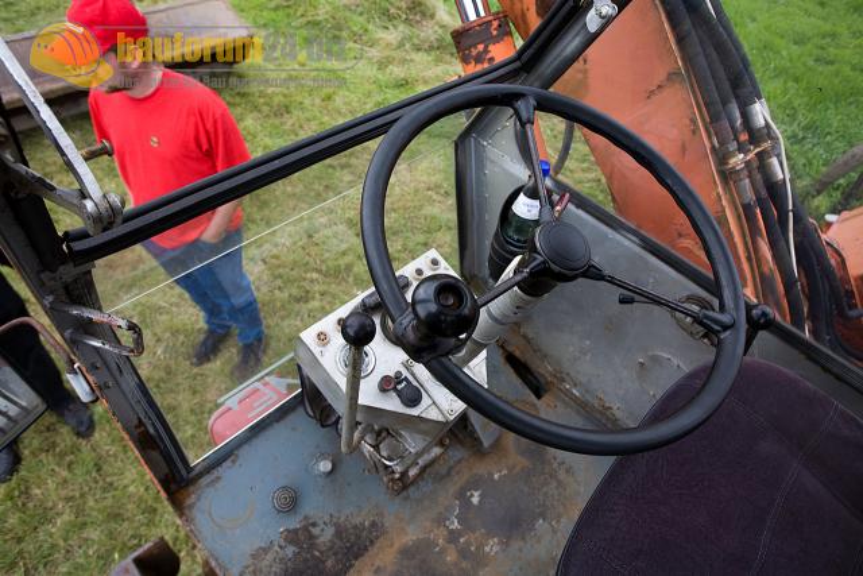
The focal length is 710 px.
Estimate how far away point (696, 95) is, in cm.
110.3
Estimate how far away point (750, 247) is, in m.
1.107
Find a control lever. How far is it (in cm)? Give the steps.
Pixel: (358, 344)
Edge pixels: (348, 453), (359, 312)
Size in pixels = √((359 - 348)² + (453 - 312)²) = 141 px
Physical size ≈ 15.3 cm
Distance = focal length × physical size / size in pixels = 710 × 15.3 / 141 = 77.0 cm
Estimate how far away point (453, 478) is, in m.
1.178
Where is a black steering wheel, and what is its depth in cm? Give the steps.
Pixel: (545, 263)
Edge pixels: (372, 161), (723, 395)
Size in pixels = √((723 - 372)² + (395 - 161)²) = 422 px
Physical size ≈ 44.8 cm
Distance = focal length × physical size / size in pixels = 710 × 44.8 / 422 = 75.4 cm
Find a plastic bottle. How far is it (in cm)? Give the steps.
Pixel: (515, 227)
Edge pixels: (491, 278), (546, 161)
Size in pixels = √((546 - 491)² + (278 - 161)²) = 129 px
Physical size ≈ 19.8 cm
Distance = focal length × physical size / size in pixels = 710 × 19.8 / 129 = 109.0 cm
